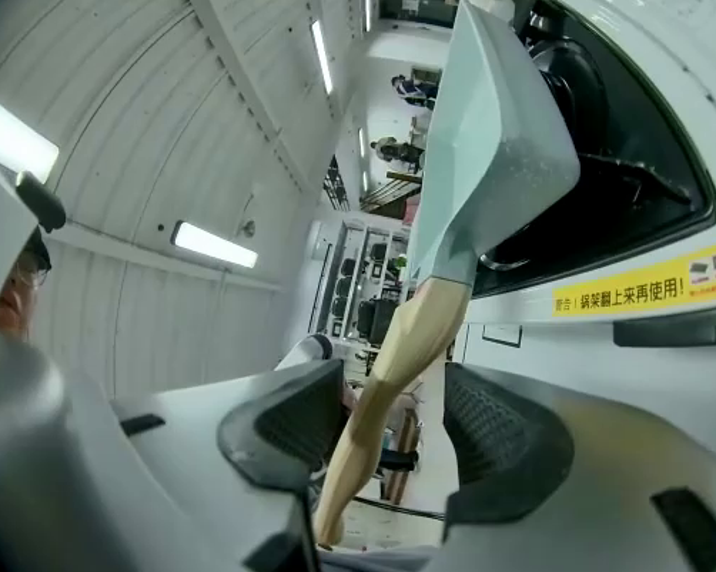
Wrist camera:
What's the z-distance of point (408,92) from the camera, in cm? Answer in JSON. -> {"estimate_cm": 286.0}
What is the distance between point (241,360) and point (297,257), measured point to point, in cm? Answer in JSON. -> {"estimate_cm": 203.4}
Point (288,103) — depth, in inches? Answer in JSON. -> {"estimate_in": 101.2}
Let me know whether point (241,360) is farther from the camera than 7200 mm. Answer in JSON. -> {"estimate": false}
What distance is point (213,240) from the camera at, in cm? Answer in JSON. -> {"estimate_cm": 179.2}
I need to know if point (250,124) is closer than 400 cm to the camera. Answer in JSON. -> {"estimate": true}
